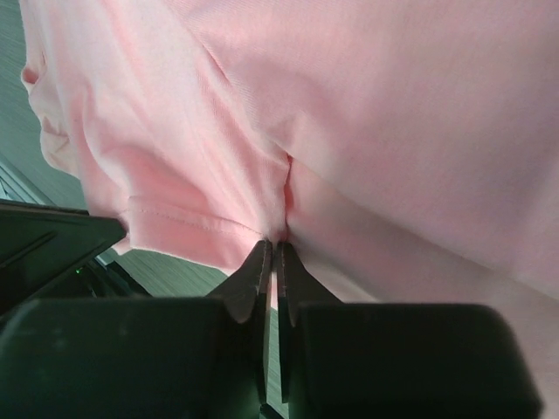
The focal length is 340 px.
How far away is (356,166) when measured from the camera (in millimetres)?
111

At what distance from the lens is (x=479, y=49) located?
0.08 meters

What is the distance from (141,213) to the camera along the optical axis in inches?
7.87

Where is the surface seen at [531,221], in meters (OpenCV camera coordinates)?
(0.065, 0.003, 0.088)

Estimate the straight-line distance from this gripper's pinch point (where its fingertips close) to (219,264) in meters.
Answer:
0.05

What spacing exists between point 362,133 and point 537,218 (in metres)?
0.05

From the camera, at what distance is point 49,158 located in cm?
27.0

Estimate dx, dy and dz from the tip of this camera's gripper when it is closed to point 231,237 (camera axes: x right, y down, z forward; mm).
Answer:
(-22, -3, 23)

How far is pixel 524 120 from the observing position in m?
0.08

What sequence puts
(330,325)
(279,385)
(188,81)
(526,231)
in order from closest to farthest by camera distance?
1. (330,325)
2. (279,385)
3. (526,231)
4. (188,81)

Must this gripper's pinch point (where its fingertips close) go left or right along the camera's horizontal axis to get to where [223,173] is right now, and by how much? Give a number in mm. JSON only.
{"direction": "left", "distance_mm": 23}

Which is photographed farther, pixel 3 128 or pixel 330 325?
pixel 3 128

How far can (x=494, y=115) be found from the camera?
84mm

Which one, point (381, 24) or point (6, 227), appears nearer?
point (381, 24)

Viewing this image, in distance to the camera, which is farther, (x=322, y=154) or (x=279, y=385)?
(x=322, y=154)

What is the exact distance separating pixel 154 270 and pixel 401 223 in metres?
0.21

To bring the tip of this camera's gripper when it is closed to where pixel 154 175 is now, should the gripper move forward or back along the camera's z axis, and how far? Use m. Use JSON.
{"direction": "forward", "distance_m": 0.042}

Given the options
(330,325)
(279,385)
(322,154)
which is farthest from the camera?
(322,154)

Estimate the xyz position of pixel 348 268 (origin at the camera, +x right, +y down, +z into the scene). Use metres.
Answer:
(0.027, 0.023, 0.134)

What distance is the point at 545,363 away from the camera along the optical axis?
0.10m

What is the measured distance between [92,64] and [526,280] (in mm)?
227

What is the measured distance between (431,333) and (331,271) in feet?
0.36

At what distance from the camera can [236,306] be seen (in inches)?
3.02

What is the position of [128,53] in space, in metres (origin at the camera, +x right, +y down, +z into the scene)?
(-0.076, -0.078, 0.170)

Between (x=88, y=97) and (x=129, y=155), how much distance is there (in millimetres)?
48

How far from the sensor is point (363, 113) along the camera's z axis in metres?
0.10
